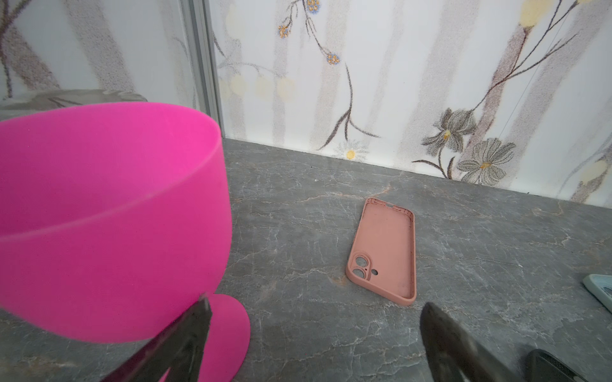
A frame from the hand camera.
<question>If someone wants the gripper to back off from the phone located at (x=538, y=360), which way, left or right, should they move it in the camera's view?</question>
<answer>Left.</answer>
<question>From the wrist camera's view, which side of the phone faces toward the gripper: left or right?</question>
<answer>Left.</answer>
